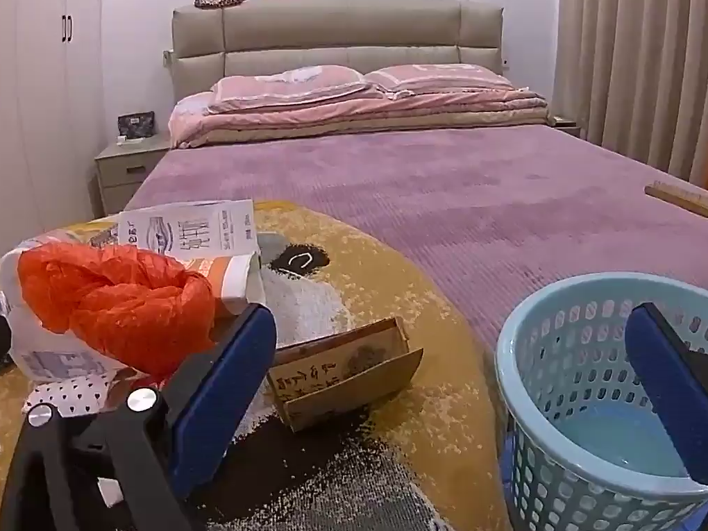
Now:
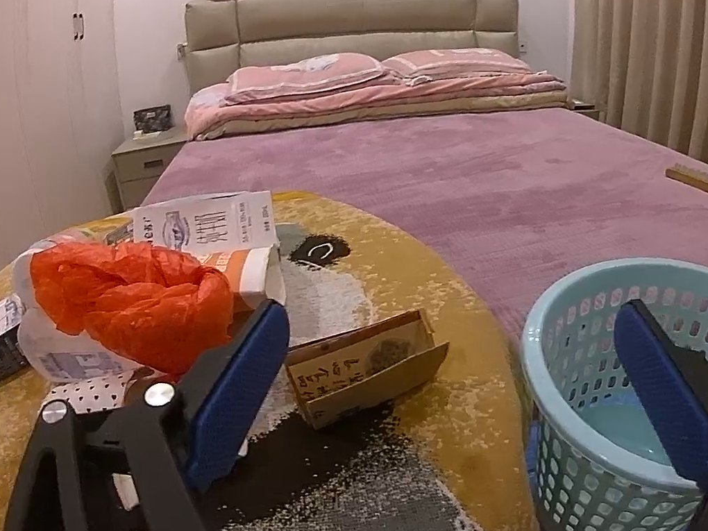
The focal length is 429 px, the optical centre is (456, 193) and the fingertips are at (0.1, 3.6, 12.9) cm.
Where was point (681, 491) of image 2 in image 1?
[654, 498]
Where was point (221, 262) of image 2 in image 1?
[203, 268]
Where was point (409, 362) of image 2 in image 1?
[383, 367]
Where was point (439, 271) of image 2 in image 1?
[416, 282]
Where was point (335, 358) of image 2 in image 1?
[313, 362]
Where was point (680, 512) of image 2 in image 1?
[655, 520]
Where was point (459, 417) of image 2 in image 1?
[433, 423]
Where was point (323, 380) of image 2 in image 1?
[301, 383]
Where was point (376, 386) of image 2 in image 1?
[352, 390]
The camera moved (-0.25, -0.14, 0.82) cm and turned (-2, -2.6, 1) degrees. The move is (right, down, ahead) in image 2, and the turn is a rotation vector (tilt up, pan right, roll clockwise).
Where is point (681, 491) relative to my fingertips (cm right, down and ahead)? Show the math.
Same point in image 1: (654, 498)
Lens distortion: too large to triangulate
Estimated depth ≈ 17.4 cm
Right of the camera ≈ 12.8 cm
Down from the camera ≈ 17.0 cm
Offset = (right, down, depth) − fingertips = (12.8, 17.0, 17.4) − (0.1, 3.6, 12.9) = (12.7, 13.4, 4.5) cm
If I closed now, would that point be between the fingertips? no
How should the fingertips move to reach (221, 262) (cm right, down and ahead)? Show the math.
Same point in image 1: (203, 268)
Lens distortion: too large to triangulate
Estimated depth ≈ 26.3 cm
Right of the camera ≈ -16.4 cm
Down from the camera ≈ 4.8 cm
Offset = (right, down, depth) − fingertips = (-16.4, 4.8, 26.3) − (0.1, 3.6, 12.9) = (-16.5, 1.2, 13.4) cm
If I closed now, would that point be between the fingertips? no
